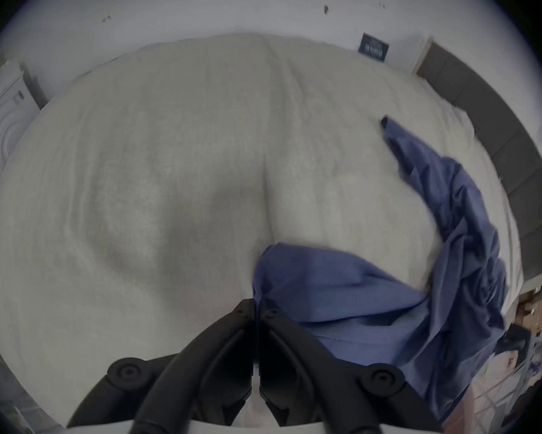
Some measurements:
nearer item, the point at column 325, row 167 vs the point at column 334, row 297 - The point at column 334, row 297.
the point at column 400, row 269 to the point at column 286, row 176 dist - 0.138 m.
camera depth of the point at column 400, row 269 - 0.138 m.
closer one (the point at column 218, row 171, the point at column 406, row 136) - The point at column 218, row 171.
